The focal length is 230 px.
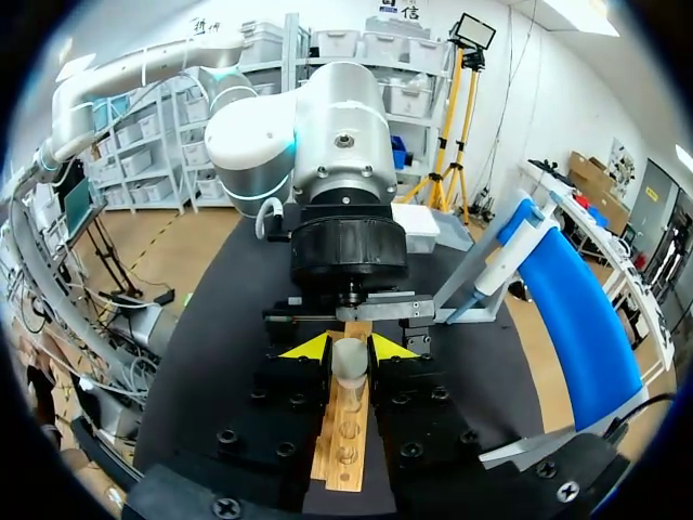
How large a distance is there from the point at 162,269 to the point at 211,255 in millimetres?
492

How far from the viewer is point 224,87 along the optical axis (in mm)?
296

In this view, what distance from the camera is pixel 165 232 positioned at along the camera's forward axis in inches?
70.66

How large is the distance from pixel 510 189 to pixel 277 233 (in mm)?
2924

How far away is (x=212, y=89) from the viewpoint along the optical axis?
311mm

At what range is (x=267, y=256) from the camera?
51.2 cm

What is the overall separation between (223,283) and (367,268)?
1.446 feet

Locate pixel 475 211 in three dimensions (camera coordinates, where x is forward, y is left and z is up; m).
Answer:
(2.299, -1.415, 0.468)

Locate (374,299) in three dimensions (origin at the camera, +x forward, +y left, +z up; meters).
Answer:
(0.167, -0.017, -0.034)

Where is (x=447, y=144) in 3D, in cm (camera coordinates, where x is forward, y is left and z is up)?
(194.8, -95.8, 107.6)

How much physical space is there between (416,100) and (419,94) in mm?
50

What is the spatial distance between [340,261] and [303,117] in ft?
0.551

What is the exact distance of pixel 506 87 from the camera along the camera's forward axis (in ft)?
4.762

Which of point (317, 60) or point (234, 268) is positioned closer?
point (234, 268)

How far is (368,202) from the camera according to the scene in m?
0.179

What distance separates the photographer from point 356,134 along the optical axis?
17.2 centimetres

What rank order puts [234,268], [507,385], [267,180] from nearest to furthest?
1. [267,180]
2. [507,385]
3. [234,268]

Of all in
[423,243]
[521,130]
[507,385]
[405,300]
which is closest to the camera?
[405,300]

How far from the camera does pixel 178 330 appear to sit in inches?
13.06

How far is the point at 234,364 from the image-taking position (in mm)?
307

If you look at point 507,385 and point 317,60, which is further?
point 317,60

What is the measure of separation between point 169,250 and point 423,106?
2407 millimetres

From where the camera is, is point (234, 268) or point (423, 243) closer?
point (234, 268)
